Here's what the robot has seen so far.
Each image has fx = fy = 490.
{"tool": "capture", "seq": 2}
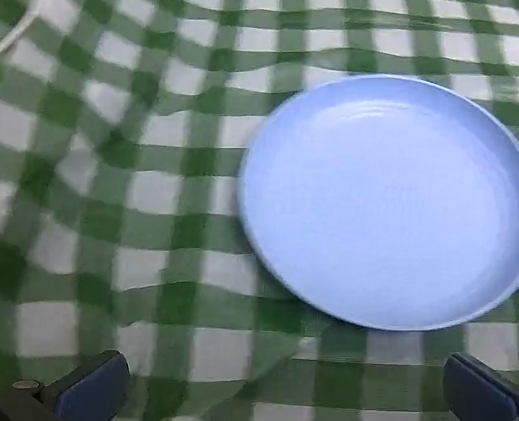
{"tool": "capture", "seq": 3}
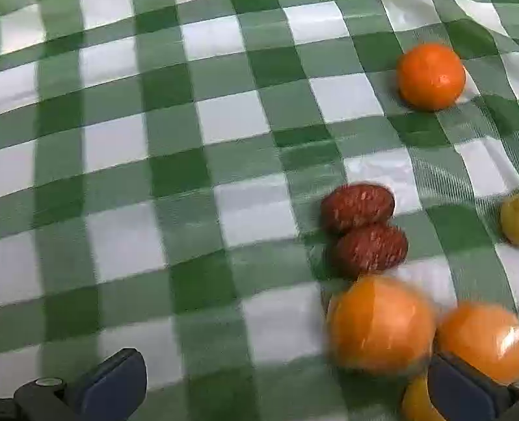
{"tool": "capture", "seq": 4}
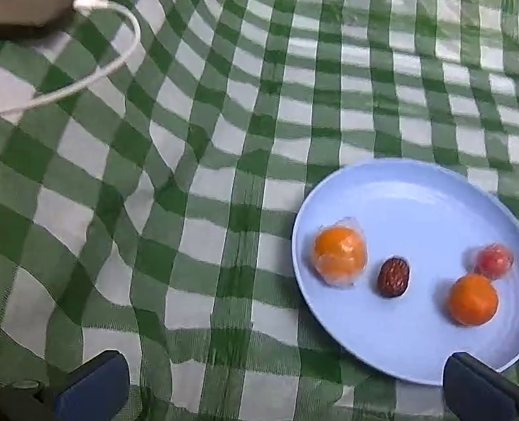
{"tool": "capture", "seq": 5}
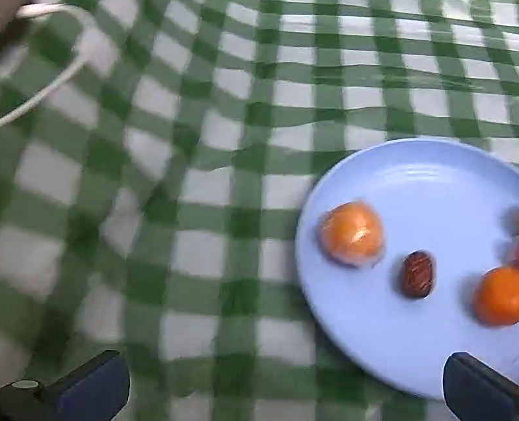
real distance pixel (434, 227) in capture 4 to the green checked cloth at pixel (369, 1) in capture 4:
0.34 meters
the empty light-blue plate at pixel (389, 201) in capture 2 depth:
0.31 meters
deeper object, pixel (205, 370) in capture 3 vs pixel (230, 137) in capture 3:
pixel (230, 137) in capture 3
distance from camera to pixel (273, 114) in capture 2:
0.33 meters
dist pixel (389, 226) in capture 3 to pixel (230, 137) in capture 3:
0.09 meters
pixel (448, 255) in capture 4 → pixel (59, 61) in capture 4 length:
0.31 meters
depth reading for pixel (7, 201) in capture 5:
0.21 meters
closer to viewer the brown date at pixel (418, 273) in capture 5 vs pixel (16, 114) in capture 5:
pixel (16, 114) in capture 5
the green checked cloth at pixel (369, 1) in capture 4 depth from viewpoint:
0.56 meters
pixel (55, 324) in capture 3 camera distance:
0.19 meters
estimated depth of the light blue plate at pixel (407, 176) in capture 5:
0.34 meters
